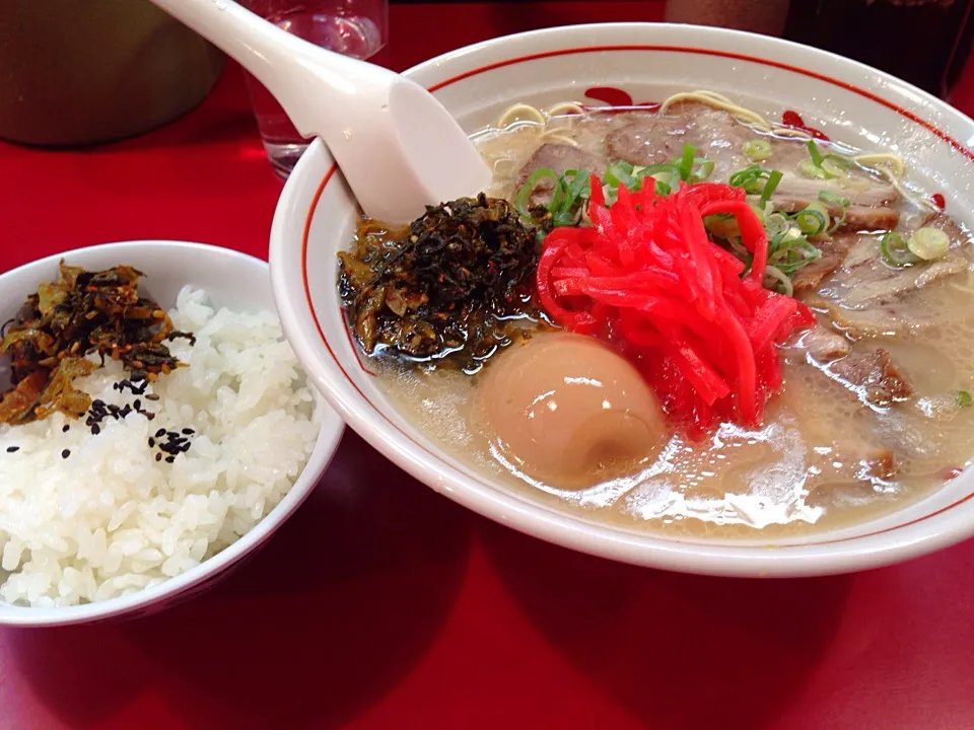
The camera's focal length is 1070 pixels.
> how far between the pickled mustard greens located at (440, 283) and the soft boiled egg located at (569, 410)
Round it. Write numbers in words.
six centimetres
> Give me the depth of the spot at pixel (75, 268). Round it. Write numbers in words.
thirty-three centimetres
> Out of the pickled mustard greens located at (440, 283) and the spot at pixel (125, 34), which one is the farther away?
the spot at pixel (125, 34)
